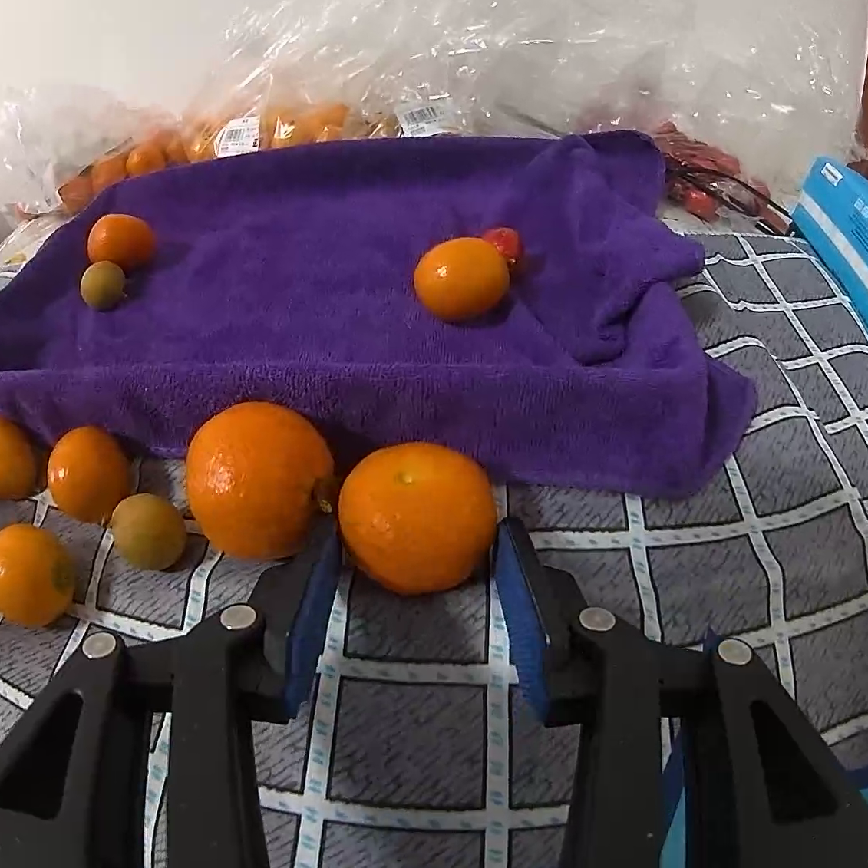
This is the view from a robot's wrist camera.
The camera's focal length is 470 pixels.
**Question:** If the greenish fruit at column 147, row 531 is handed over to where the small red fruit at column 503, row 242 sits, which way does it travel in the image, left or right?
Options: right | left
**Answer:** right

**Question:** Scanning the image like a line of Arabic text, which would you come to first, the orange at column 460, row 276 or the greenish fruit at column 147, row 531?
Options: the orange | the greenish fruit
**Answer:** the orange

